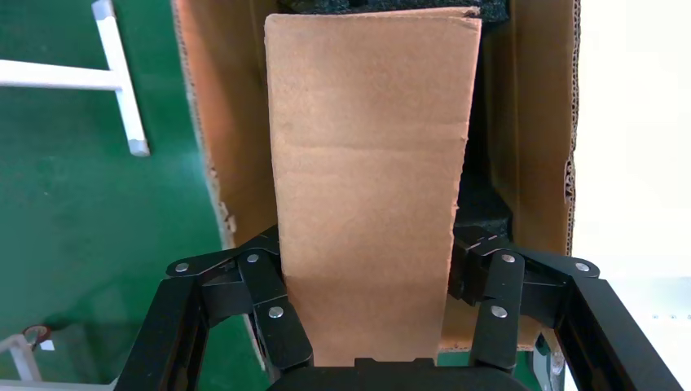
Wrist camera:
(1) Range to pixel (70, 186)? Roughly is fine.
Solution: About 157 cm.
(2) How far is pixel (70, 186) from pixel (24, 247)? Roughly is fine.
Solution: Around 49 cm, point to point.
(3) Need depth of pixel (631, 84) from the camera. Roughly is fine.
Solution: Depth: 41 cm.
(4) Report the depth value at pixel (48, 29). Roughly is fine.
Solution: Approximately 104 cm.
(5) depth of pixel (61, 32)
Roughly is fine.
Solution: Close to 103 cm.
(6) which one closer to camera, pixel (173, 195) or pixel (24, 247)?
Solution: It looks like pixel (173, 195) is nearer.
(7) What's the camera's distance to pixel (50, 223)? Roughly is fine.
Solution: 167 cm from the camera.
